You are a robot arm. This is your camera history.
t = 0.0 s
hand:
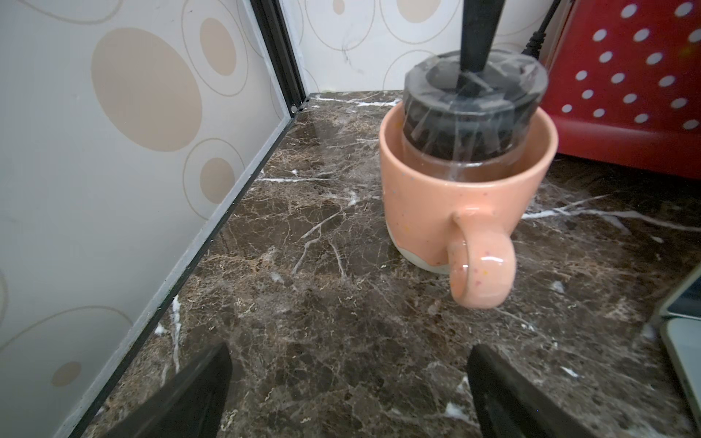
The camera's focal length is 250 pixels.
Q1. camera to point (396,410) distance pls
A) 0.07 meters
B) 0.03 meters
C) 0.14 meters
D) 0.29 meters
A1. C)

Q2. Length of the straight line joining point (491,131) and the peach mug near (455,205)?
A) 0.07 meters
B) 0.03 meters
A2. B)

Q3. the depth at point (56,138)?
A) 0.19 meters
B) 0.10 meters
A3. A)

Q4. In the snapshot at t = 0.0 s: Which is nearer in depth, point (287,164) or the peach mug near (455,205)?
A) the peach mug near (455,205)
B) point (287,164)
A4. A)

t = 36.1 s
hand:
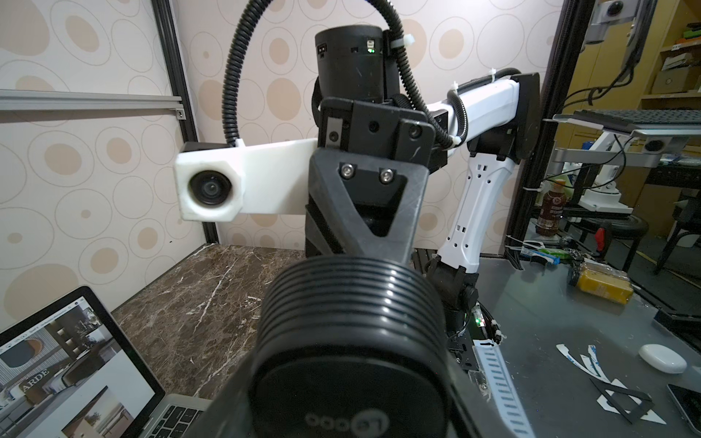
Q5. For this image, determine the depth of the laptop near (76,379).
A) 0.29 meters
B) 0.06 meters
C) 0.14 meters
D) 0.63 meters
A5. A)

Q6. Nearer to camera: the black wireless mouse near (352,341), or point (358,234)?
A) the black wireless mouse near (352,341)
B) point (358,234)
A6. A)

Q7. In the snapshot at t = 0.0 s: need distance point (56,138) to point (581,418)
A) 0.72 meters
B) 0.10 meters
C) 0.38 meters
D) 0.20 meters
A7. C)

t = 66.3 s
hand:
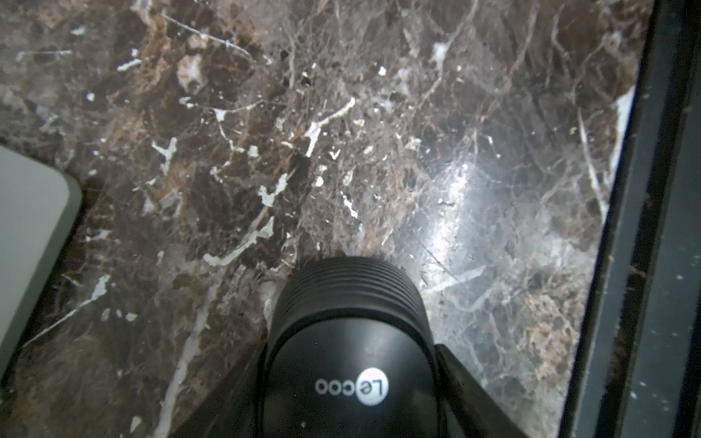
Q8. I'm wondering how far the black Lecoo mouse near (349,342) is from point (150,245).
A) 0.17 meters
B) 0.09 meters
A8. B)

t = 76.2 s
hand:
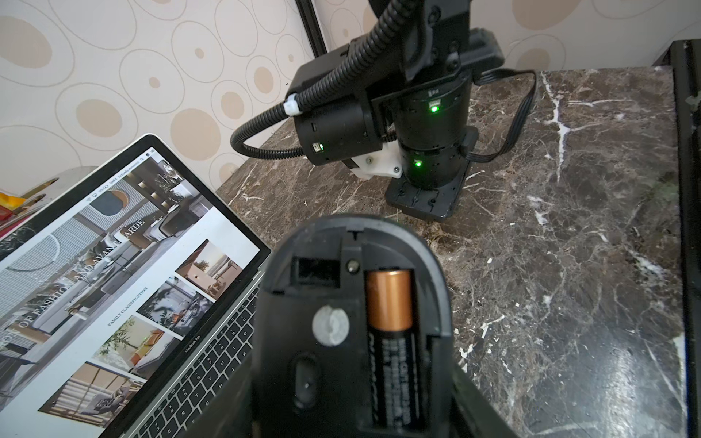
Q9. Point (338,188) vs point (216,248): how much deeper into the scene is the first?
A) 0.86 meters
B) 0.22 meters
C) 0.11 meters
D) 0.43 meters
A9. C)

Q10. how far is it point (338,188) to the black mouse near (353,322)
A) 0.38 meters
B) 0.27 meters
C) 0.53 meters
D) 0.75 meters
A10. A)

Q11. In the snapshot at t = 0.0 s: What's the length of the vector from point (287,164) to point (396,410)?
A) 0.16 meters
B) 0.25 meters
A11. B)

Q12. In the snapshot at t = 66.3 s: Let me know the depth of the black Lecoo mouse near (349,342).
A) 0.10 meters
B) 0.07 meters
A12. B)

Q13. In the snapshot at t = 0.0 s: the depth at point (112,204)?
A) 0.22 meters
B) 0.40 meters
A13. A)

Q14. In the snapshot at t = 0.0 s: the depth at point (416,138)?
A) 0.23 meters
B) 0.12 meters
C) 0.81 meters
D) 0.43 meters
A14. B)

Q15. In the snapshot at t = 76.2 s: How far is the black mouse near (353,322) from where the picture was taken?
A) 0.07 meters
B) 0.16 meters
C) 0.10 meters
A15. A)

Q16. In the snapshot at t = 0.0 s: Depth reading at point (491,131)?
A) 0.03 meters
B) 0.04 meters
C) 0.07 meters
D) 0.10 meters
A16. D)

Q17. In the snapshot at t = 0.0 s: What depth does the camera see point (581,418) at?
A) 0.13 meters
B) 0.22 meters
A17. A)

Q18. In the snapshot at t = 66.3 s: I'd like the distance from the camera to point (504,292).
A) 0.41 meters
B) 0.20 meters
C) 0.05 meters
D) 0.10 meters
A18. D)

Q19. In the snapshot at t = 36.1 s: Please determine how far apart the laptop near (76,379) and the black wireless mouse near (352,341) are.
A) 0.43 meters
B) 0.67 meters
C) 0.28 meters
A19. A)

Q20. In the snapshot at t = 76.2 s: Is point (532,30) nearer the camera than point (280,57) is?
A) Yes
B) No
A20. A)

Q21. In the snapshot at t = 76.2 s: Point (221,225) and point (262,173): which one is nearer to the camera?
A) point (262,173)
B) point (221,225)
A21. B)

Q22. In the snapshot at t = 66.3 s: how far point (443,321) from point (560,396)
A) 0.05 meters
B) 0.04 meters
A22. A)

